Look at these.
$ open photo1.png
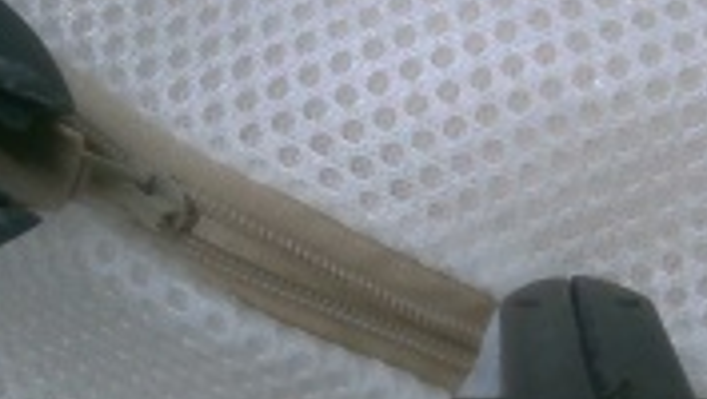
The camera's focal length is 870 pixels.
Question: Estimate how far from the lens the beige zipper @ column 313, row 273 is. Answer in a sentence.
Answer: The distance from the camera to the beige zipper @ column 313, row 273 is 0.108 m.

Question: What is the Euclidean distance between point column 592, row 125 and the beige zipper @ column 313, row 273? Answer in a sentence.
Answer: Taking depth into account, point column 592, row 125 and the beige zipper @ column 313, row 273 are 0.038 m apart.

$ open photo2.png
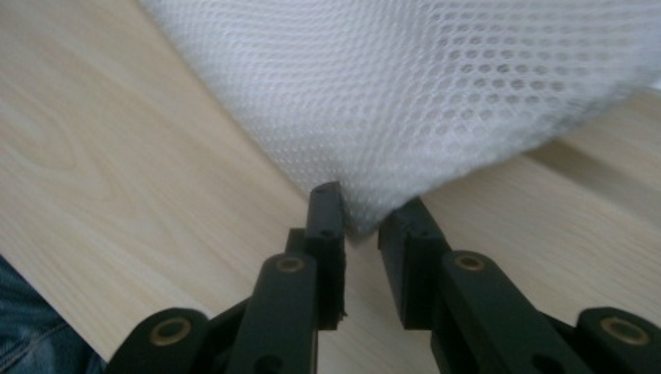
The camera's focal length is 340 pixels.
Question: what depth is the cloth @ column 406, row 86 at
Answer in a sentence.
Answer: From where the picture was taken, the cloth @ column 406, row 86 is about 0.098 m away.

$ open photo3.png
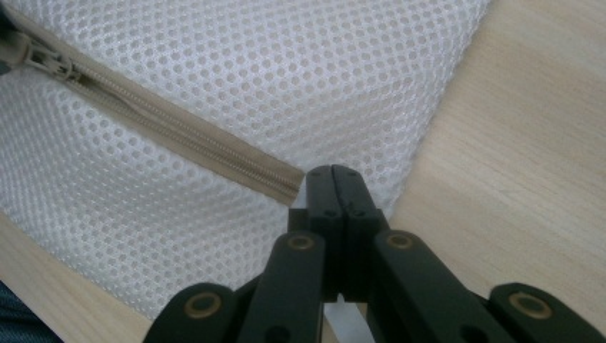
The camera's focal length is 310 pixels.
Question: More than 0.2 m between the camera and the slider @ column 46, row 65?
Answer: No

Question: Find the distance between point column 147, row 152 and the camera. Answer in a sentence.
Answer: From the viewpoint of this photo, point column 147, row 152 is 0.103 m away.

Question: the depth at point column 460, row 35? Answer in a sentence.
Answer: From the lens, point column 460, row 35 is about 0.107 m away.

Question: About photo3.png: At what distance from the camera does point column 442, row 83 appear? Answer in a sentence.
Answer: The depth of point column 442, row 83 is 0.101 m.

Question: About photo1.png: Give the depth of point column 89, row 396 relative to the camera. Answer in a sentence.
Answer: The camera sees point column 89, row 396 at a depth of 0.132 m.

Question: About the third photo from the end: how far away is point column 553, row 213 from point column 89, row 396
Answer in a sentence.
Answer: Between point column 89, row 396 and point column 553, row 213, the distance is 0.075 m.

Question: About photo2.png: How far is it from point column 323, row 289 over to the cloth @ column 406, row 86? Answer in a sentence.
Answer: Going straight from point column 323, row 289 to the cloth @ column 406, row 86 covers 0.061 m.

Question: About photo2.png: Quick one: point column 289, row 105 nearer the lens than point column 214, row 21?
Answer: Yes

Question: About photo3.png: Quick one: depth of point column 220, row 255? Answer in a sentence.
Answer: The estimated depth of point column 220, row 255 from the camera is 0.104 m.

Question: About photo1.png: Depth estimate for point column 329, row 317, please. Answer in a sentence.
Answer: The camera depth at point column 329, row 317 is 0.106 m.

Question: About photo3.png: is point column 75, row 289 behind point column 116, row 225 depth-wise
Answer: Yes

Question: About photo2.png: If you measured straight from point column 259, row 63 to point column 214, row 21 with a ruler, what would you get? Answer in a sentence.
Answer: A string stretched from point column 259, row 63 to point column 214, row 21 would measure 0.034 m.

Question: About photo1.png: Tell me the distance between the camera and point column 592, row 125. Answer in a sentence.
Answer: The camera depth at point column 592, row 125 is 0.099 m.

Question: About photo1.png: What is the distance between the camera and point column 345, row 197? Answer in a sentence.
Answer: The camera sees point column 345, row 197 at a depth of 0.121 m.

